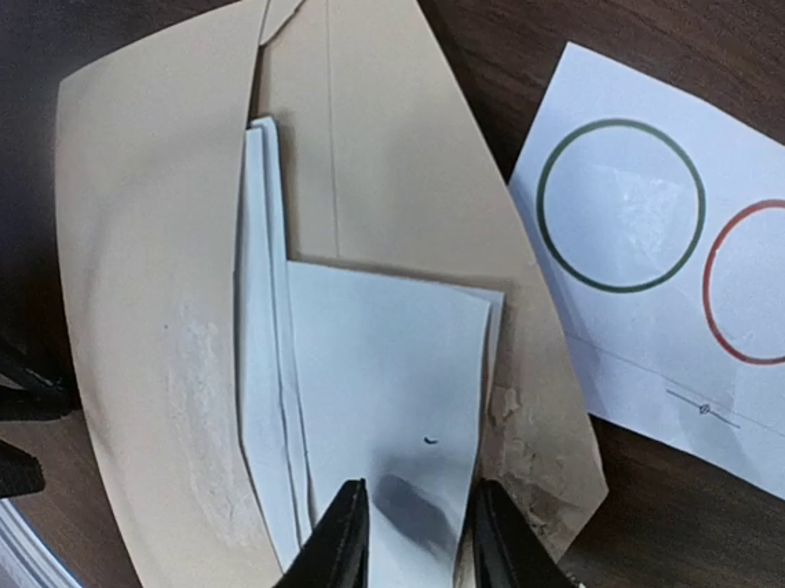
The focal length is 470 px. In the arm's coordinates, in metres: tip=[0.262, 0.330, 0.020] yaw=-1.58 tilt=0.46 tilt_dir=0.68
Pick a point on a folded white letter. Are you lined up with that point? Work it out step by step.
Folded white letter: at (379, 368)
Going straight down, the gripper lands at: (421, 502)
Gap right in the image: about -0.008 m
Gap up in the image: about 0.031 m
Image right, in the arm's axes = (cos(yaw), sin(yaw)) = (cos(-1.58), sin(-1.58)) = (-0.009, -1.000)
Image up, in the arm's axes = (-sin(yaw), cos(yaw)) = (1.000, -0.009)
Move = gap right * image right + gap up * image up = -0.008 * (-0.009, -1.000) + 0.031 * (1.000, -0.009) = (0.031, 0.008) m
Goal = tip + move = (0.262, 0.330) + (0.031, 0.008) = (0.293, 0.338) m
Length of the move = sqrt(0.031^2 + 0.008^2) = 0.032 m
Lined up (within 0.02 m)? 0.032 >= 0.02, so no
